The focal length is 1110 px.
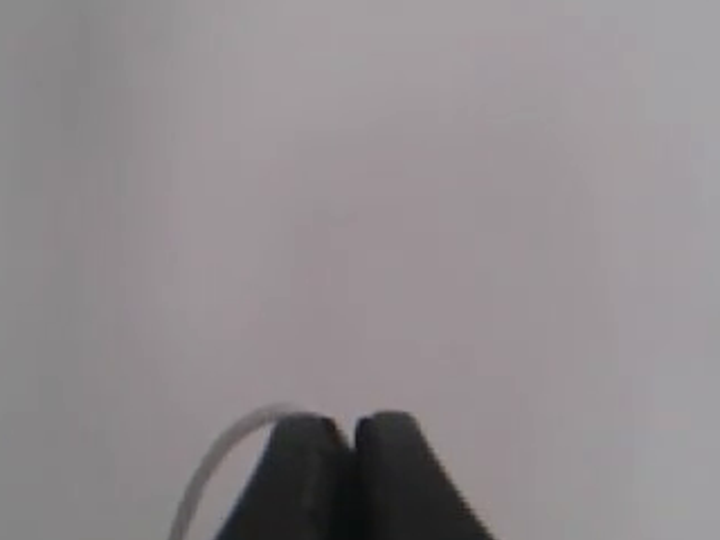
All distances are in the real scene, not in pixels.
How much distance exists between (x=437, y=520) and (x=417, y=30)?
61.9cm

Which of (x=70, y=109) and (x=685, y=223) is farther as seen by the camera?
(x=70, y=109)

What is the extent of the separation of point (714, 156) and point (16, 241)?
0.690 m

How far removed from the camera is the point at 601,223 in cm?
61.4

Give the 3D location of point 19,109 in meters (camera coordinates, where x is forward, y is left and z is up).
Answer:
(1.017, 0.317, 0.150)

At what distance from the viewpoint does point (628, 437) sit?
2.028 ft

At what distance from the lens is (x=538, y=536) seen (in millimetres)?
665

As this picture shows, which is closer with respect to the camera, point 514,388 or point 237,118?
point 514,388

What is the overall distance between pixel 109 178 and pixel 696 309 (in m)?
0.527

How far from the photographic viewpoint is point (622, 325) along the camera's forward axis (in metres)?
0.612

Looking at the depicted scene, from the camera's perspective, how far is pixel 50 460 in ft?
3.383

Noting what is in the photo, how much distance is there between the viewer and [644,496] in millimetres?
615

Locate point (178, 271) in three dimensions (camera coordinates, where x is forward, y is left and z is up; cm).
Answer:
(87.5, 14.3, -0.1)

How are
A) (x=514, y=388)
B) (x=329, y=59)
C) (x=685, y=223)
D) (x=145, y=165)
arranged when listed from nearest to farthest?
(x=685, y=223)
(x=514, y=388)
(x=329, y=59)
(x=145, y=165)

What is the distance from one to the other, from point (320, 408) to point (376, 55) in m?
0.247

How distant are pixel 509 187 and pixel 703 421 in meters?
0.167

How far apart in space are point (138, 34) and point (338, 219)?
266mm

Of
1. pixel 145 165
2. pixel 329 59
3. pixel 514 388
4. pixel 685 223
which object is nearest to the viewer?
pixel 685 223

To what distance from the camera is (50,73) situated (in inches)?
38.49

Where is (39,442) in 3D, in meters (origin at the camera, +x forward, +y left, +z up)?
(1.041, 0.298, -0.159)

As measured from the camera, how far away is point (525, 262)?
65.1cm

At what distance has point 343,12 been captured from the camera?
2.394ft
